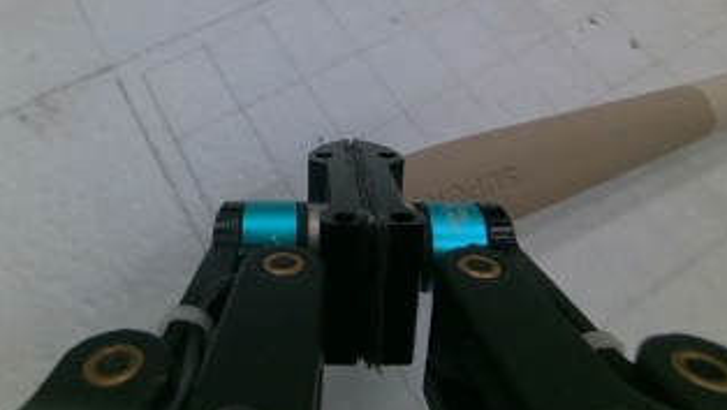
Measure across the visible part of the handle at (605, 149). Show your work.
Real size ≈ 1.9 cm
Edges: (595, 108), (613, 178)
Size in the image = sqrt((613 - 595)^2 + (178 - 108)^2) = 72 px
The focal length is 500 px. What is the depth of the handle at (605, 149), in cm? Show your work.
Distance from the camera = focal length * real size / size in the image = 500 * 1.9 / 72 = 13.2 cm
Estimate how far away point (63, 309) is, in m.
0.119
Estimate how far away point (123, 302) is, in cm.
12.0
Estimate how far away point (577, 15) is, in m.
0.160
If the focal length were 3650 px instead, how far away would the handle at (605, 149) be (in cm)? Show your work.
Distance from the camera = focal length * real size / size in the image = 3650 * 1.9 / 72 = 96.3 cm
